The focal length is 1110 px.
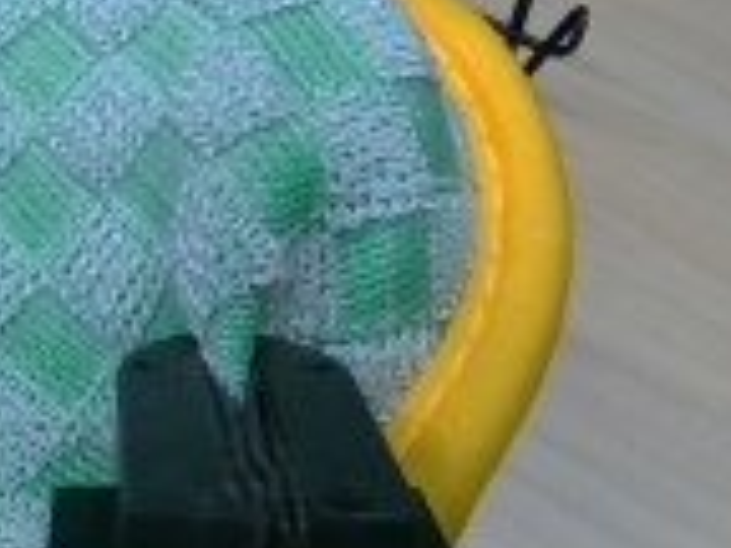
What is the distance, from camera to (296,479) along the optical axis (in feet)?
0.259

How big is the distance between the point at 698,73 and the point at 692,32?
0.056 feet

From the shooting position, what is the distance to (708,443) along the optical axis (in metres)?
0.289

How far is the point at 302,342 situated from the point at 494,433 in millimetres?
24

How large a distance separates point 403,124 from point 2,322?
4.6cm

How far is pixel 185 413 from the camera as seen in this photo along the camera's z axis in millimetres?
88

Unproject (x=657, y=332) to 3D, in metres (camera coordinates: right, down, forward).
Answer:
(0.073, 0.016, 0.307)

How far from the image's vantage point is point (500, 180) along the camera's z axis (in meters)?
0.141

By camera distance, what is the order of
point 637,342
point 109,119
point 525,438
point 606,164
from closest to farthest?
point 109,119 → point 525,438 → point 637,342 → point 606,164

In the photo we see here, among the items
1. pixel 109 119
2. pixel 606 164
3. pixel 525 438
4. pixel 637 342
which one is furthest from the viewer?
pixel 606 164

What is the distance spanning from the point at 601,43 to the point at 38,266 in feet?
0.939

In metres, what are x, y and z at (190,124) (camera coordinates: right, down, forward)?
(-0.018, -0.015, 0.113)

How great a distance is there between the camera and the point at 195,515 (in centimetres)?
7.4

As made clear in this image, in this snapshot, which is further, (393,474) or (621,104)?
(621,104)

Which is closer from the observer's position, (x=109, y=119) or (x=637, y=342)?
(x=109, y=119)

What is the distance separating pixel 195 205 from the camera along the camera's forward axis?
0.356ft

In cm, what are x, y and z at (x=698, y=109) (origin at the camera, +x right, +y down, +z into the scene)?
(9.4, -4.7, 35.5)

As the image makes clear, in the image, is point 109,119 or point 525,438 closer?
point 109,119

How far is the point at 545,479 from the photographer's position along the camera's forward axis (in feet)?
0.914

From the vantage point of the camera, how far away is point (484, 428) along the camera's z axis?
0.122 m

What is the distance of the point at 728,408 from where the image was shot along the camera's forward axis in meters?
0.296

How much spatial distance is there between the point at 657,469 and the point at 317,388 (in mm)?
207
